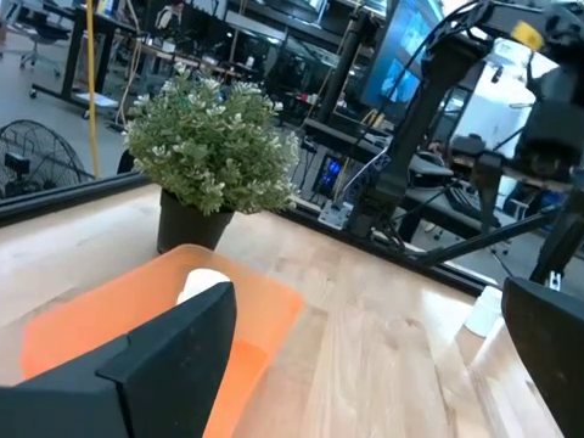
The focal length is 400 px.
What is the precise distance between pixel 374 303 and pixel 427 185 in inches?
35.31

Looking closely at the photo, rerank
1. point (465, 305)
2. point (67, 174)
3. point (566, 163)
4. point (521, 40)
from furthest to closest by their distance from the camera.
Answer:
point (67, 174) → point (465, 305) → point (521, 40) → point (566, 163)

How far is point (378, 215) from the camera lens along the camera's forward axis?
75.2cm

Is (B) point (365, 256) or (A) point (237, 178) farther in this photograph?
(B) point (365, 256)

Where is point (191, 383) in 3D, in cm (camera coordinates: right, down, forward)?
(-2.0, 3.4, 8.2)

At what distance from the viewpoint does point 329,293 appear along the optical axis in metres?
0.542

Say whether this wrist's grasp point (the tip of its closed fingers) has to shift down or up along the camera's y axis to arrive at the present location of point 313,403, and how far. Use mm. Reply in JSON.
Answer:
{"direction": "down", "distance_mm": 141}

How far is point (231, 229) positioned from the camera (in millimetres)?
631

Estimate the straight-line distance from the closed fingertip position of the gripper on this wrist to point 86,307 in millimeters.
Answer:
239

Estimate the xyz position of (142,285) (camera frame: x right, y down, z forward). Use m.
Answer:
(-0.120, 0.054, 0.331)

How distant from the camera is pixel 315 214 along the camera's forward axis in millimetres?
792

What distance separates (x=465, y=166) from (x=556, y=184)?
0.296ft

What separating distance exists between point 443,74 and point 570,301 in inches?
24.74

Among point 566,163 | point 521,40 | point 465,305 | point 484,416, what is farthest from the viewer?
point 465,305

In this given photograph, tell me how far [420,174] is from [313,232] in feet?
2.321

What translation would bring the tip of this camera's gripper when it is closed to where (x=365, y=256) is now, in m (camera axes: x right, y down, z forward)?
(0.118, 0.049, 0.619)

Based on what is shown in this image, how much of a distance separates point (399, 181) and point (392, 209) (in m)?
0.061

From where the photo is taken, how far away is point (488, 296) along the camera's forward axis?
1.912ft

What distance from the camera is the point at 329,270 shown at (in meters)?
0.612

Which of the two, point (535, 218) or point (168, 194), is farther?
point (535, 218)

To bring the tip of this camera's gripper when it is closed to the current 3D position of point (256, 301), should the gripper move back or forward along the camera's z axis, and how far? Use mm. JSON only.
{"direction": "forward", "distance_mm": 278}

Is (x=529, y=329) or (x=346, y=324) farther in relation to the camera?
(x=346, y=324)

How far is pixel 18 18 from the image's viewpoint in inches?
177.38

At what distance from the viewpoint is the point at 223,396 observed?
0.318m

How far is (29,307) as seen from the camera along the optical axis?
1.125 ft

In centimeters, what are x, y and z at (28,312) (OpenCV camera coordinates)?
(-21.1, 7.5, 33.7)

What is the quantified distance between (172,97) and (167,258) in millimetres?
170
